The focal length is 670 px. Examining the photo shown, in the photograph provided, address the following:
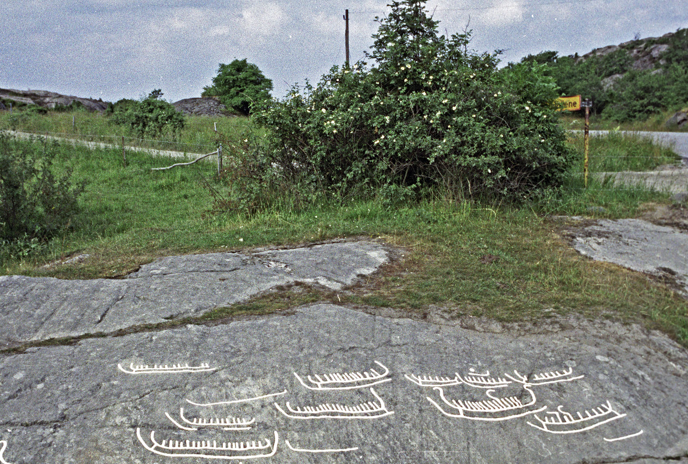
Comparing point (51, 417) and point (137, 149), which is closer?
point (51, 417)

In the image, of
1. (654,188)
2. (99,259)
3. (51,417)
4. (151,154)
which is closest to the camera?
(51,417)

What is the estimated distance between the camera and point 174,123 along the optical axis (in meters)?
22.2

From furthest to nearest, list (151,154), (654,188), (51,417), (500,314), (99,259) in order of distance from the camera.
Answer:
(151,154) → (654,188) → (99,259) → (500,314) → (51,417)

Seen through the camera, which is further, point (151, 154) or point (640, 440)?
point (151, 154)

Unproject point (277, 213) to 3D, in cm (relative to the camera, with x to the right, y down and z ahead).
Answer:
(-94, -26, 951)

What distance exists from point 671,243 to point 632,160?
7.30 m

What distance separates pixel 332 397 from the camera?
4213 mm

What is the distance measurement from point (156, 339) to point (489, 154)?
5962 millimetres

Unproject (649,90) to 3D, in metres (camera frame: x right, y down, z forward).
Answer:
(14.35, -6.63, 33.80)

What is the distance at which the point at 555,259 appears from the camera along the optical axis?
277 inches

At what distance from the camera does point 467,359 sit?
15.6ft

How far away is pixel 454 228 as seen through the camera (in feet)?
27.4

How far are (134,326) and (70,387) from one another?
37.9 inches

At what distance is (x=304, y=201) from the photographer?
9.98 m

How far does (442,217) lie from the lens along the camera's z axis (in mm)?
8829

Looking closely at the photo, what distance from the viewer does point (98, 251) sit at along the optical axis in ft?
26.0

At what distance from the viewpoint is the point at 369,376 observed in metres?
4.47

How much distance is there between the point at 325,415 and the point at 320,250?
10.6ft

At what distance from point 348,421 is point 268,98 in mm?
7642

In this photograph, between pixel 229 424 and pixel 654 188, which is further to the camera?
pixel 654 188

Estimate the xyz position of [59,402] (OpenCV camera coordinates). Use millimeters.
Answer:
(-1742, 1046, 3923)

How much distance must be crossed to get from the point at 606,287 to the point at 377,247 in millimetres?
2285
